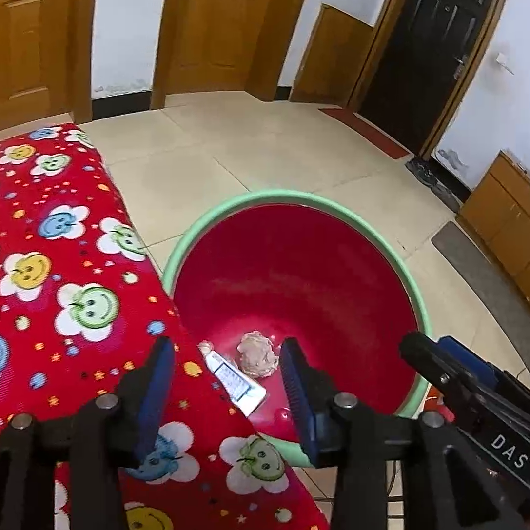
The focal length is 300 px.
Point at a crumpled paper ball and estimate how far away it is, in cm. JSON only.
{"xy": [257, 354], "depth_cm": 40.2}
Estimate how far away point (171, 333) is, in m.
0.162
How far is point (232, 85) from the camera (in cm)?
194.0
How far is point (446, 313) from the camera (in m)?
1.012
